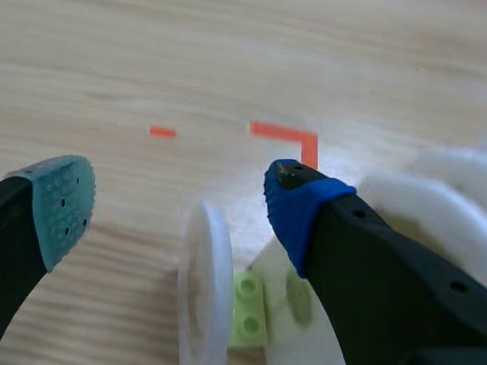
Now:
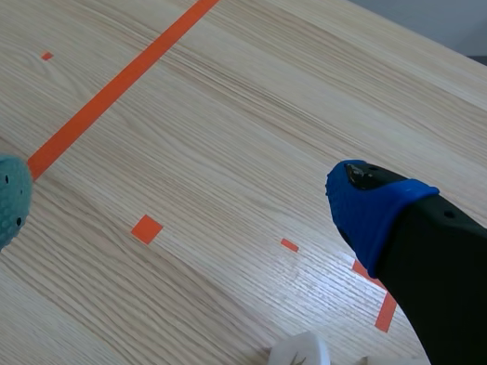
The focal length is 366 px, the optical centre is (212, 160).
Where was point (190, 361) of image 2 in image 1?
[67, 336]
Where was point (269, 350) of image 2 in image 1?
[176, 271]
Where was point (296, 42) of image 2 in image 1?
out of view
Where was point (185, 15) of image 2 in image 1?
out of view
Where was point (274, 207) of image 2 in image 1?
[130, 95]
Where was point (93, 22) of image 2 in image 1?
out of view
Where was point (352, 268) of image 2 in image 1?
[253, 133]
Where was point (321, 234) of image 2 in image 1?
[201, 107]
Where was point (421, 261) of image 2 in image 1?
on the gripper
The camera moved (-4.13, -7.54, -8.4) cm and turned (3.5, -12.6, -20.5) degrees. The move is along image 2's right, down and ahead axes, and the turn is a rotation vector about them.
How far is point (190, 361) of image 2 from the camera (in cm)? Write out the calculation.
Match in image 1: (67, 336)
Lens distortion: small
Without the rotation = (67, 336) rotated by (-3.5, 12.6, 20.5) degrees = (98, 303)
Shift in x = 98 − 190 = -92 px
Pixels from centre = 98 − 212 = -114 px
Depth = (focal length × move right − pixels from centre × move ahead) / shift = (366 × (-4.13) − (-114) × (-8.4)) / (-92) = (-1511.58 − 957.6) / (-92) = -2469.18 / (-92) = 26.8 cm
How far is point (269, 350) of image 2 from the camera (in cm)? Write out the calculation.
Match in image 1: (176, 271)
Lens distortion: small
Without the rotation = (176, 271) rotated by (-3.5, 12.6, 20.5) degrees = (214, 289)
Shift in y = 289 − 350 = -61 px
Pixels from centre = 289 − 160 = 129 px
Depth = (focal length × move down − pixels from centre × move ahead) / shift = (366 × (-7.54) − 129 × (-8.4)) / (-61) = (-2759.64 − (-1083.6)) / (-61) = -1676.04 / (-61) = 27.5 cm
